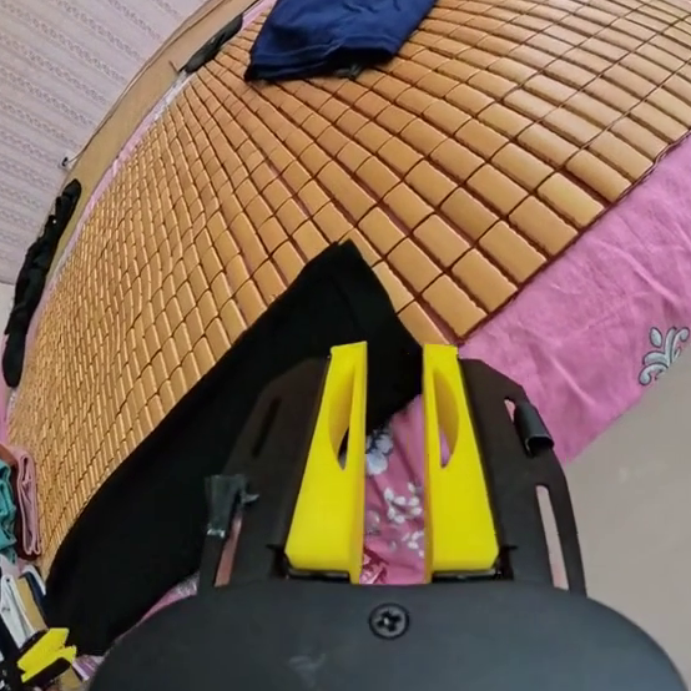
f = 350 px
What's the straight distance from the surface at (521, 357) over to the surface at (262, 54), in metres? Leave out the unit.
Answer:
0.541
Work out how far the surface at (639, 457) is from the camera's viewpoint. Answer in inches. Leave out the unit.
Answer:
20.1
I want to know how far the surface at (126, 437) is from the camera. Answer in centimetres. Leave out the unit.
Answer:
41.6
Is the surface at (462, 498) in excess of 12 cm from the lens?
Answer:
no
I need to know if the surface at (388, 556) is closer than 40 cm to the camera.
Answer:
yes
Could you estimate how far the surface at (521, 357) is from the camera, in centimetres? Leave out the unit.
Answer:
19.0
